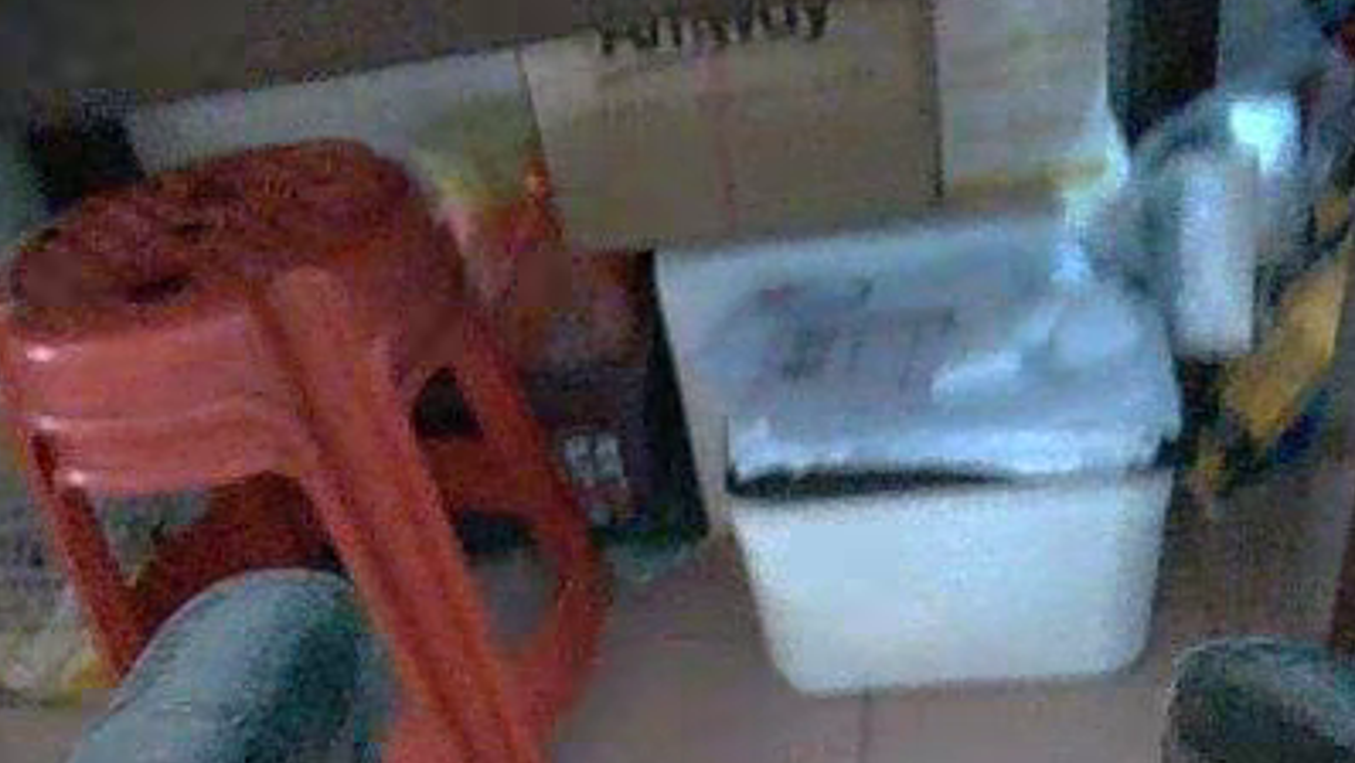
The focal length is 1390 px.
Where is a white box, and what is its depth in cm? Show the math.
Position in the image: (1026, 580)
Edge pixels: (759, 598), (1156, 571)
Apparent size = sqrt((1156 - 759)^2 + (598 - 571)^2) = 398 px
Real size ≈ 28.6 cm
Depth = focal length * real size / apparent size = 1390 * 28.6 / 398 = 99.9 cm
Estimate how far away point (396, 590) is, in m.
0.901
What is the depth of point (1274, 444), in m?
1.100
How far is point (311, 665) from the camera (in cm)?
8.7
